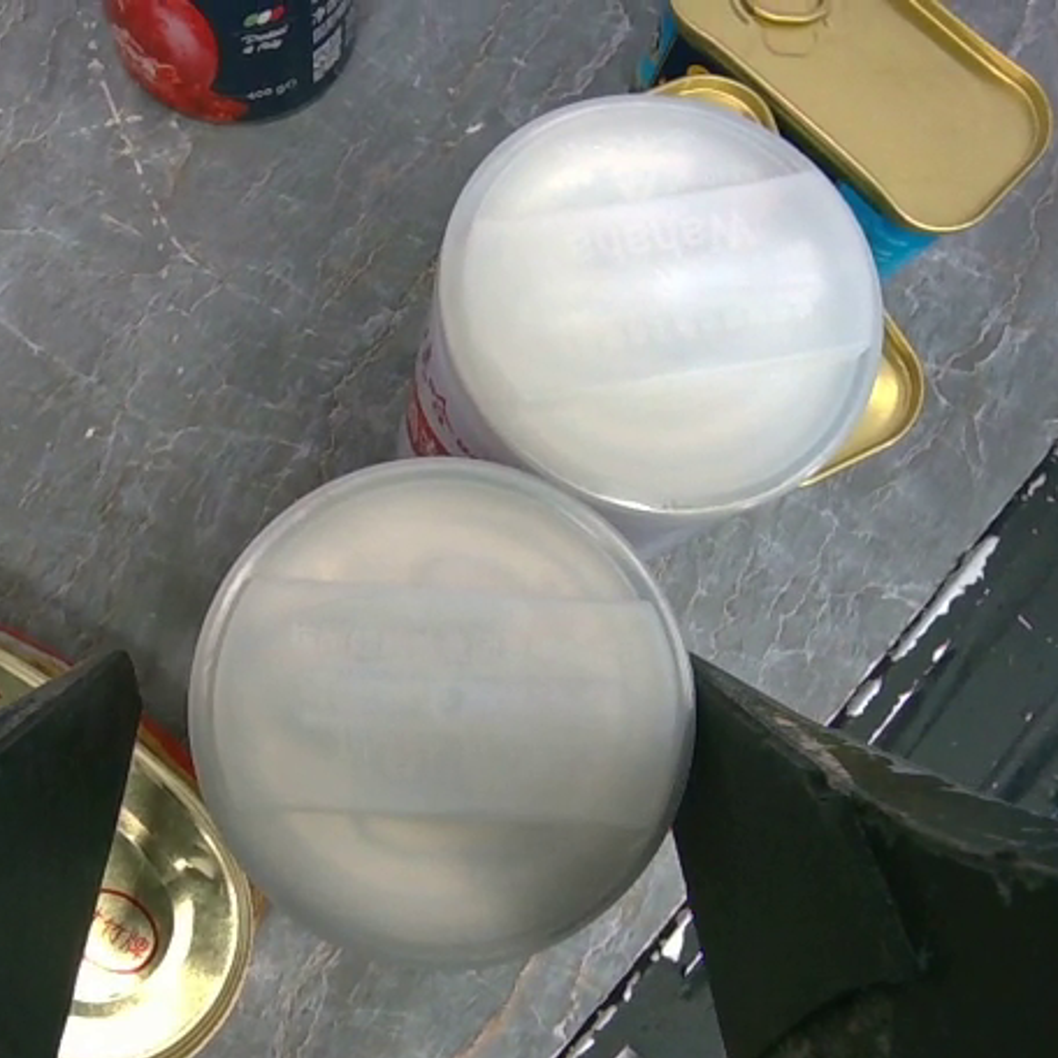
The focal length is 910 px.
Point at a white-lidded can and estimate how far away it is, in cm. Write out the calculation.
Pixel: (655, 335)
Endpoints: (447, 234), (864, 403)
Apparent span = √((864 - 447)² + (403 - 234)²) = 450 px
True span ≈ 6.4 cm
Depth = focal length × true span / apparent span = 910 × 6.4 / 450 = 12.9 cm
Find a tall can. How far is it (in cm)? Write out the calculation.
Pixel: (221, 59)
Endpoints: (124, 61), (344, 61)
Apparent span = 344 - 124 = 220 px
True span ≈ 6.1 cm
Depth = focal length × true span / apparent span = 910 × 6.1 / 220 = 25.2 cm
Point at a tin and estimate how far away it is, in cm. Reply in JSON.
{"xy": [903, 103], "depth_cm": 22.1}
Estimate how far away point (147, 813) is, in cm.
18.5
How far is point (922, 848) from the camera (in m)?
0.070
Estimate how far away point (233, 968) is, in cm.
18.0
